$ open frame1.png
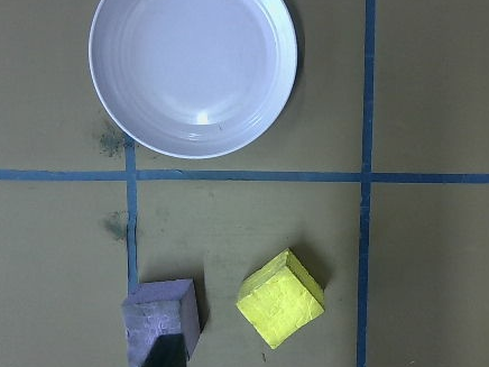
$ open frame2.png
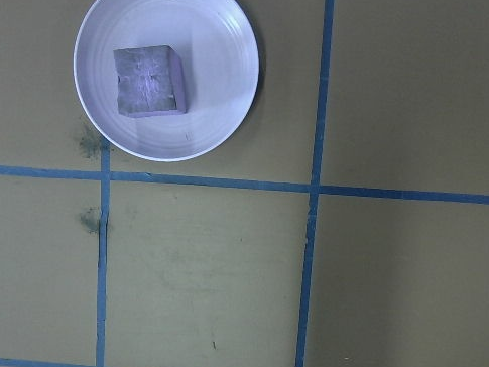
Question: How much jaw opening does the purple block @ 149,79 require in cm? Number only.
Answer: 6.9

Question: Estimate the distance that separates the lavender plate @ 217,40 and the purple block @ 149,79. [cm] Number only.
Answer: 9.7

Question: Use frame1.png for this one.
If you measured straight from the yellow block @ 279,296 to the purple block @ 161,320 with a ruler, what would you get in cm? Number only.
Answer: 11.4

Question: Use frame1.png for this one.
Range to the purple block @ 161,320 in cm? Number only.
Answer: 48.9

